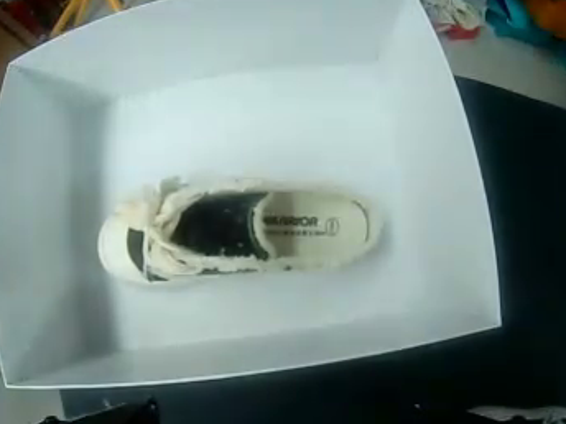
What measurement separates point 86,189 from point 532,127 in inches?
22.56

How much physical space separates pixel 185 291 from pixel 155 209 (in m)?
0.103

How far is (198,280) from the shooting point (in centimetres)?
33.3

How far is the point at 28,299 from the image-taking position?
0.241 m

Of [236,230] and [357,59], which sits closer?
[236,230]

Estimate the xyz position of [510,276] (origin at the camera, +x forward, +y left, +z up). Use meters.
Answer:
(0.343, -0.270, -0.064)

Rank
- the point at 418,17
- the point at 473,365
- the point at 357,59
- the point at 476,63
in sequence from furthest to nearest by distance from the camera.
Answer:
the point at 476,63 > the point at 357,59 > the point at 473,365 > the point at 418,17

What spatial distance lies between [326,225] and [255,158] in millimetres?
104

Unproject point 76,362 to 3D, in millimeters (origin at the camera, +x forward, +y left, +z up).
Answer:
(283, 212, -142)

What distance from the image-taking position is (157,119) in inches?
14.46

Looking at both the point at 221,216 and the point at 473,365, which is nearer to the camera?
the point at 221,216

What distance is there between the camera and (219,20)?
0.286 metres

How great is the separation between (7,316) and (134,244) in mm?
130

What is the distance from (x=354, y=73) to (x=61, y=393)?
0.510 meters

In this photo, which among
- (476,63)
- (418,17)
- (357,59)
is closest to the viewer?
(418,17)

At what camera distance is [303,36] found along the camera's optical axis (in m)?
0.328

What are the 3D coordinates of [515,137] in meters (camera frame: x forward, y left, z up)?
(0.380, -0.303, 0.115)

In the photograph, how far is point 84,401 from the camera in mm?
306

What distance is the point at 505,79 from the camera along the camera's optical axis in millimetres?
1210

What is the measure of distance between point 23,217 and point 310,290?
287 millimetres

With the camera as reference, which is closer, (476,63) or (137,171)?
(137,171)

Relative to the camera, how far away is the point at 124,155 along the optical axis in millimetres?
359

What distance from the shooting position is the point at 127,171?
355 mm
